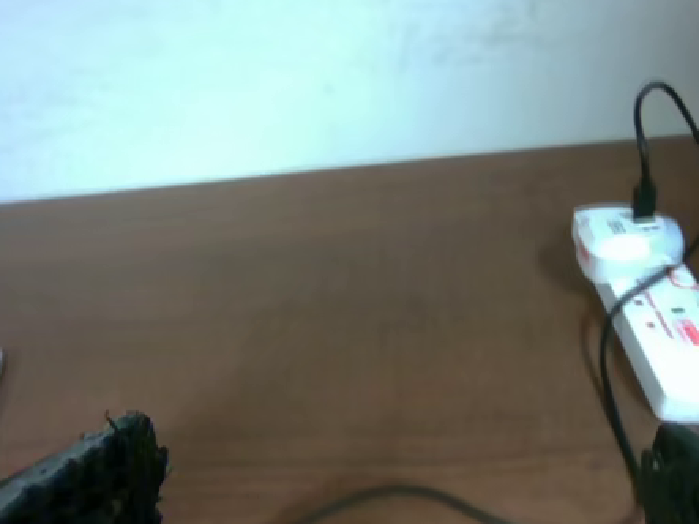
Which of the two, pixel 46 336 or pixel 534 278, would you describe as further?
pixel 46 336

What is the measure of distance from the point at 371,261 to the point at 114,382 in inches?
8.82

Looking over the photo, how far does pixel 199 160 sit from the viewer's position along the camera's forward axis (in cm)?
64.4

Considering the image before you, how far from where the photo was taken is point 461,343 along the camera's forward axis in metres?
0.367

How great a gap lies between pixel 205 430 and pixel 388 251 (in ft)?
0.719

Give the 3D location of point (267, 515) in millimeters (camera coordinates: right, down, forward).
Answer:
(-44, 140, 290)

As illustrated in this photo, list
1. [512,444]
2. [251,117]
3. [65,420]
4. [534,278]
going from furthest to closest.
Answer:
[251,117] → [534,278] → [65,420] → [512,444]

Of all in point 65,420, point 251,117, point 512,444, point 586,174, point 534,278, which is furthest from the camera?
point 251,117

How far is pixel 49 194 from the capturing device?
0.689m

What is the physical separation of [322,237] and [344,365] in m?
0.174

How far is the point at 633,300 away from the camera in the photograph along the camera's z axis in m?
0.333

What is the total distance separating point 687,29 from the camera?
509 millimetres

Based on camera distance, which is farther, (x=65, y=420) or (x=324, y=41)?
(x=324, y=41)

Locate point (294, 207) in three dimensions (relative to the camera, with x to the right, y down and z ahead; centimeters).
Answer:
(-5.9, -6.0, 57.3)

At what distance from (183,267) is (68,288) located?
0.355 ft

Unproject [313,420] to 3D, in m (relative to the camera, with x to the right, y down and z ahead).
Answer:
(-0.022, 0.102, 0.335)

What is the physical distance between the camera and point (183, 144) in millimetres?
634

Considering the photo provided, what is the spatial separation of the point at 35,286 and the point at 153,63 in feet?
0.856

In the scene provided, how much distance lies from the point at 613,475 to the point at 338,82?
470 millimetres

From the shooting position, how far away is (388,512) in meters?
0.277

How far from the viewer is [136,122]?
0.622 m

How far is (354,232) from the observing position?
1.679 feet

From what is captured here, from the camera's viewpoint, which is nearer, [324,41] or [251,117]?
[324,41]
